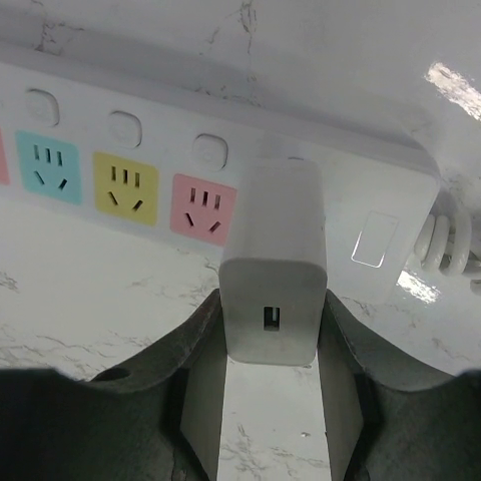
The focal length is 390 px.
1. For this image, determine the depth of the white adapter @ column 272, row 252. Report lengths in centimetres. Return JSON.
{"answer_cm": 11.1}
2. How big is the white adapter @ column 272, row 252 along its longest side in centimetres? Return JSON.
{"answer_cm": 7.2}
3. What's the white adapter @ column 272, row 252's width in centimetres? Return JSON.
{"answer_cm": 2.9}
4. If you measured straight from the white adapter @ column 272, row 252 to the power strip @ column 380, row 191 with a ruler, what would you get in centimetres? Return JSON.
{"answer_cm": 8.1}
